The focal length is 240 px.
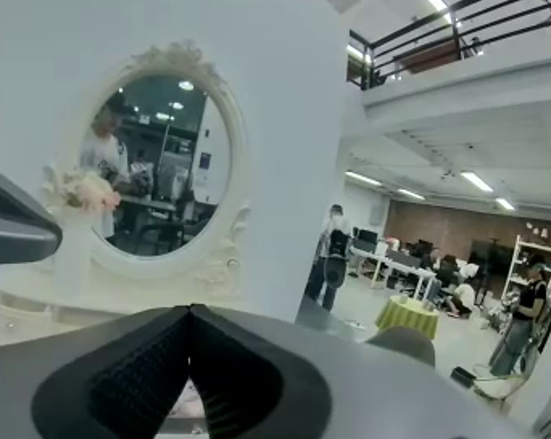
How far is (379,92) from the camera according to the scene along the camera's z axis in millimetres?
2759

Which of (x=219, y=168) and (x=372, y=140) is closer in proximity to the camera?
(x=219, y=168)

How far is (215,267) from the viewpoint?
2.431 ft

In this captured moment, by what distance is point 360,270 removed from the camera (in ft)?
19.298

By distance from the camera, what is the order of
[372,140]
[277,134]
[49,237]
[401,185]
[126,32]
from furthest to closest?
[401,185] → [372,140] → [277,134] → [126,32] → [49,237]

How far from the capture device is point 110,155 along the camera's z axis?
0.546 m

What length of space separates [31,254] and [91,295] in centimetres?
55.0

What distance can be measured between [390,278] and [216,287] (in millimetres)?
5421

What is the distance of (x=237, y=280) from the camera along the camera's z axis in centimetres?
78.4

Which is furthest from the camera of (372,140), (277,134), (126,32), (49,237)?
(372,140)

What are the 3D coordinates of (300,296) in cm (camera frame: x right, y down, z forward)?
(10.4, 30.0, 98.3)

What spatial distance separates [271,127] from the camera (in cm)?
75.7

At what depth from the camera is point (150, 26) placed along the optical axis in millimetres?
496

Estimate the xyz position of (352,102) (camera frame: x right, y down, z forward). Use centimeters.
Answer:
(101.8, -140.9, 293.1)

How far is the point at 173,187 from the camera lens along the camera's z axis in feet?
2.197

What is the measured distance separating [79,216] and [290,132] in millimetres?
688

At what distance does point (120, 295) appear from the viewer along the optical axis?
57.3 cm

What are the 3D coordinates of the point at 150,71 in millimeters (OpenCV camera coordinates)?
(-323, -415, 533)

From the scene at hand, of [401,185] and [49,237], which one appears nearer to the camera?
[49,237]

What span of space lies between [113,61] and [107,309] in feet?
2.221

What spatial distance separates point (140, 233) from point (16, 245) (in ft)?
1.957

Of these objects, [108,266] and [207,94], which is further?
[207,94]

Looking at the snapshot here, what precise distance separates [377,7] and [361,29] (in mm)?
560
